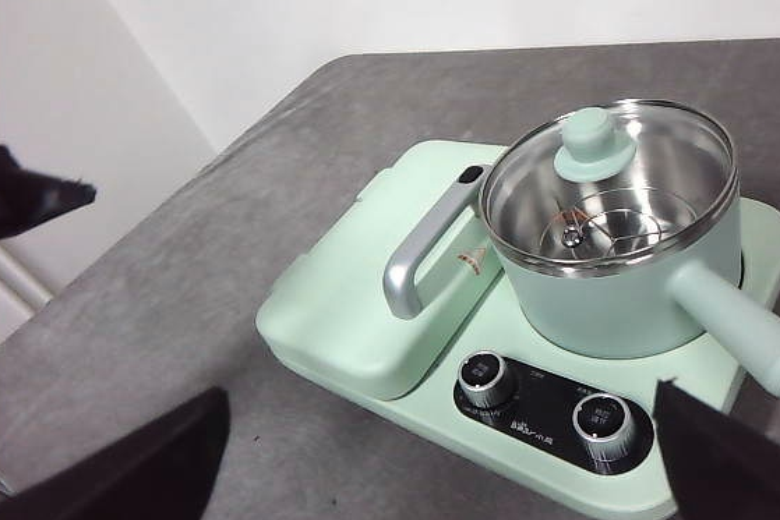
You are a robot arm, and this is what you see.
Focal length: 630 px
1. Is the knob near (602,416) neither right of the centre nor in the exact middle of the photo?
No
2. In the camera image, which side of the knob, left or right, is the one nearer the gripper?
Left
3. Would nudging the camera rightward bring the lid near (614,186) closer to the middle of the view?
Yes
